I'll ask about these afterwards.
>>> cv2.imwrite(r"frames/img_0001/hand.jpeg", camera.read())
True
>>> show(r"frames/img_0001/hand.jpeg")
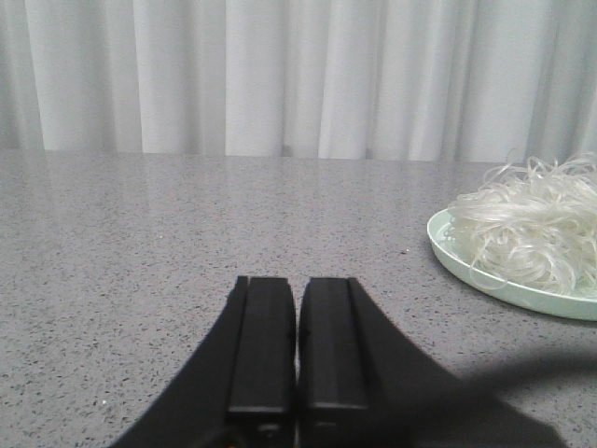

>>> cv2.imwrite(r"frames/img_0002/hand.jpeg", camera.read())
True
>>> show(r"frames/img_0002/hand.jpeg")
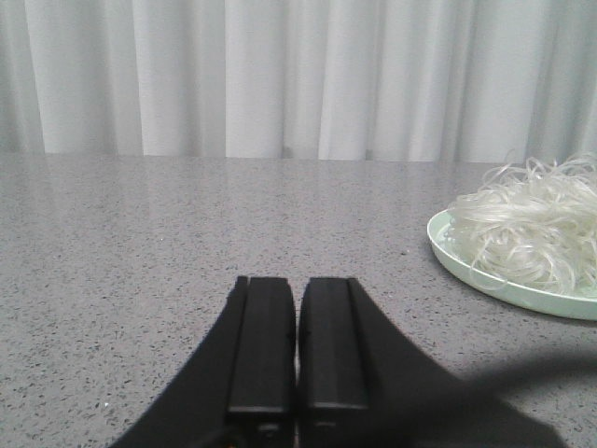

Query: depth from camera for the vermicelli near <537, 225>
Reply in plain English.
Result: About 316 mm from the camera.
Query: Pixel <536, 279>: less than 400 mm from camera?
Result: yep
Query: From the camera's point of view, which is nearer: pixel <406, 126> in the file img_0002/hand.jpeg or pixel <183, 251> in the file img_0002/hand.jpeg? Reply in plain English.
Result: Pixel <183, 251> in the file img_0002/hand.jpeg is closer to the camera.
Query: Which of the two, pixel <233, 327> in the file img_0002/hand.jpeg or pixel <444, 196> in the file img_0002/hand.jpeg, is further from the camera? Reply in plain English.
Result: Looks like pixel <444, 196> in the file img_0002/hand.jpeg.
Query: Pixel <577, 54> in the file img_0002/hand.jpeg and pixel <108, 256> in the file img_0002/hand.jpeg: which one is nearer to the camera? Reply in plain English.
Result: Pixel <108, 256> in the file img_0002/hand.jpeg is in front.
